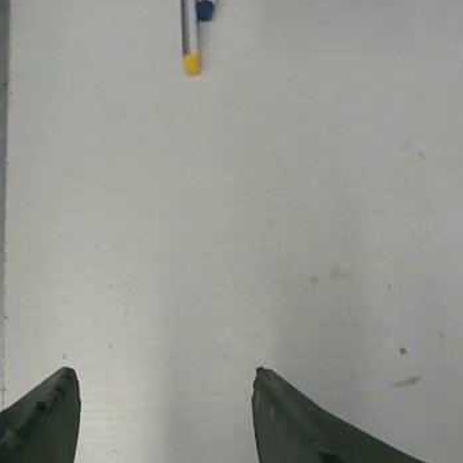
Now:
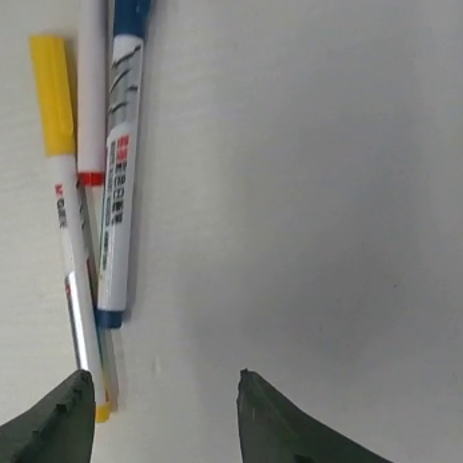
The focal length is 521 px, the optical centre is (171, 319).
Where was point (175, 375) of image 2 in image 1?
[241, 46]
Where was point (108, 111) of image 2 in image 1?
out of view
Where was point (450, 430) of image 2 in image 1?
[412, 60]
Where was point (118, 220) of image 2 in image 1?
out of view
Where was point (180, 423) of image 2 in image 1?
[243, 75]
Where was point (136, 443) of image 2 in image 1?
[213, 90]
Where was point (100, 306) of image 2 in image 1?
out of view
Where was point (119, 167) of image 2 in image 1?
out of view
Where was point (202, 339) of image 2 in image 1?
[259, 24]
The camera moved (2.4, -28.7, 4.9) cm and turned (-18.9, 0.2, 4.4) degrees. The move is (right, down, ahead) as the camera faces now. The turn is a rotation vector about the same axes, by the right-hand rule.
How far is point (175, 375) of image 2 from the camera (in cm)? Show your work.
In image 1: (241, 46)
Lens distortion: small
Without the rotation = (241, 46) rotated by (18.9, -0.2, -4.4) degrees = (224, -237)
Parallax in y = -237 - 375 = -612 px
Pixels from centre = -237 - 319 = -556 px
Depth = (focal length × move down - pixels from centre × move ahead) / parallax = (521 × (-28.7) - (-556) × 4.9) / (-612) = (-14952.7 - (-2724.4)) / (-612) = -12228.3 / (-612) = 20.0 cm
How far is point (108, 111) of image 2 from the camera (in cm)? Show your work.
In image 1: out of view, so can't triangulate
Depth by eye ≈ 17.6 cm
